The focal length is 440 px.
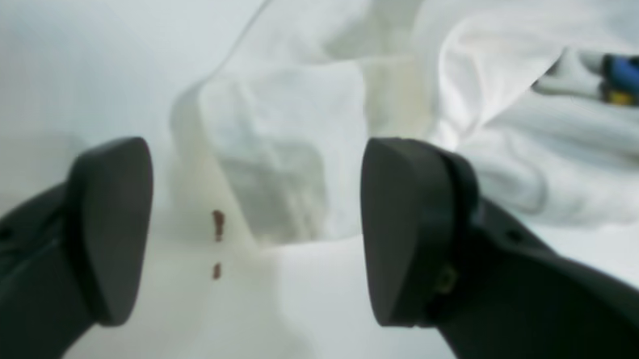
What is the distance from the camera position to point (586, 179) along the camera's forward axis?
182mm

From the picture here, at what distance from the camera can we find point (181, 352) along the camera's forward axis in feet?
0.42

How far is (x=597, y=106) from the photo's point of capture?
0.19m

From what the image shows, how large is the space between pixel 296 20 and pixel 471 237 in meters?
0.13

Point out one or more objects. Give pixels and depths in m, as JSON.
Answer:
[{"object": "shirt", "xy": [307, 140], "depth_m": 0.155}]

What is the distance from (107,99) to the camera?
0.490 ft

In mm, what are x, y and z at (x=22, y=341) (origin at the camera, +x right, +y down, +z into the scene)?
(-48, 26, 65)

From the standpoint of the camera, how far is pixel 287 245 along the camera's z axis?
148mm

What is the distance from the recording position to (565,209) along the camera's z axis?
0.586 ft

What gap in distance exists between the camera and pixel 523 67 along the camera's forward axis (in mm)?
177

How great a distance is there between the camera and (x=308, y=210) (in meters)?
0.15

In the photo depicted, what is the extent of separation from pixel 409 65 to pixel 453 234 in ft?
0.36

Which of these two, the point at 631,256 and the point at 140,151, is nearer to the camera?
the point at 140,151

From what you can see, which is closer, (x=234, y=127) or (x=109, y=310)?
(x=109, y=310)

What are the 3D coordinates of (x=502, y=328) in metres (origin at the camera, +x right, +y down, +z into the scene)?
(0.030, 0.025, 0.077)

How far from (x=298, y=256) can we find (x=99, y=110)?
0.09 metres

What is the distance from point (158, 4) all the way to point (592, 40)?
16.1cm

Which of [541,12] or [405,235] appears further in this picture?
[541,12]
